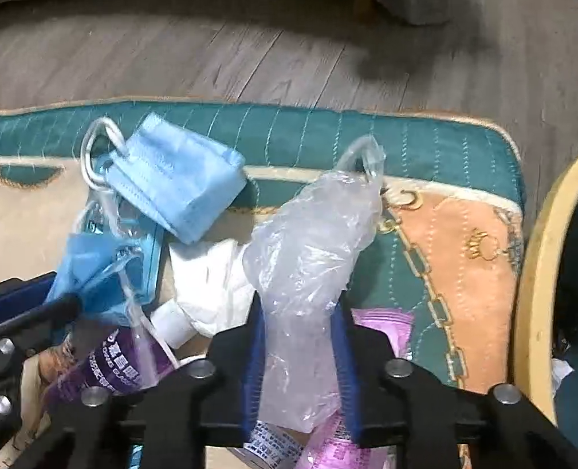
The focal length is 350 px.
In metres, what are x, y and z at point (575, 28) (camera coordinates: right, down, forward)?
(0.680, -0.483, 0.516)

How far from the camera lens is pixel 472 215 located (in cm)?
17.3

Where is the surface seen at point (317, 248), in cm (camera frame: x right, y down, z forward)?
(1.1, 0.5, 13.1)

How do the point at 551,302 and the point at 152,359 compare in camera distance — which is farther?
the point at 152,359

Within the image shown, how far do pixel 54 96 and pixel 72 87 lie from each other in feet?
0.167

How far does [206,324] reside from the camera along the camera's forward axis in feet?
0.520

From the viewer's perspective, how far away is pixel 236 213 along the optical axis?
0.194m

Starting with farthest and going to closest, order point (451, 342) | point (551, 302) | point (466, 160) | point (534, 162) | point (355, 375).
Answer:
point (534, 162), point (466, 160), point (451, 342), point (551, 302), point (355, 375)

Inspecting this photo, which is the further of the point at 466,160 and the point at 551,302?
the point at 466,160

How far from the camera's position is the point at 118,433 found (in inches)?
2.50

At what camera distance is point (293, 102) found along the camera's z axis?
0.501 meters

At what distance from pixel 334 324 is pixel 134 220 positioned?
0.462ft

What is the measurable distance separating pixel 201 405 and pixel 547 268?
6.25 inches

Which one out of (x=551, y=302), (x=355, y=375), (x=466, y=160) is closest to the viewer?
(x=355, y=375)

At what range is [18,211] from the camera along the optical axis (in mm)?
221

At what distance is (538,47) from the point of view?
0.501 metres

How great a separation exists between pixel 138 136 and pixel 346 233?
13.8cm

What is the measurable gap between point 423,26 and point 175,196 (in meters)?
0.595

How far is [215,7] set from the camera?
60.1 cm

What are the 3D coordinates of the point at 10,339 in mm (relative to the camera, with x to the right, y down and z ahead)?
(-120, 47, 112)

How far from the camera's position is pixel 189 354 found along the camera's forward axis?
17.2 cm

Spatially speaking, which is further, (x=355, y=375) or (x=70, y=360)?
(x=70, y=360)

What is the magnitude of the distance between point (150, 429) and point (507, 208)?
0.652 feet
